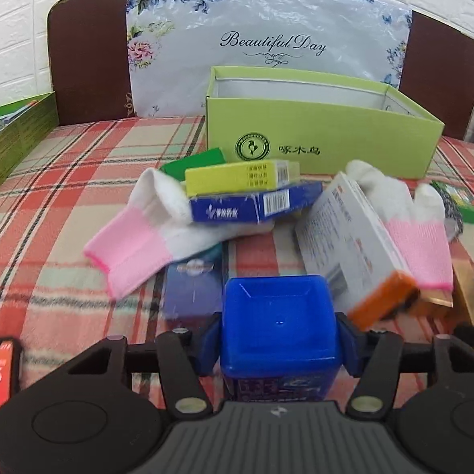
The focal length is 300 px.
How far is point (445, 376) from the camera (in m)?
0.07
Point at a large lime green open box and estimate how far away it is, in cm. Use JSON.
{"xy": [323, 127], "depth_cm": 28.6}
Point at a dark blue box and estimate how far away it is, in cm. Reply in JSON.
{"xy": [255, 207], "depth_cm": 17.6}
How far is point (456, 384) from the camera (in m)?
0.06
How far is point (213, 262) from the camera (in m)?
0.20
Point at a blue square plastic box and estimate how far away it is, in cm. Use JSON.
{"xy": [279, 319], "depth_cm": 12.8}
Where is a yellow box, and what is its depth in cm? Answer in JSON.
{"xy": [239, 177], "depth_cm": 18.8}
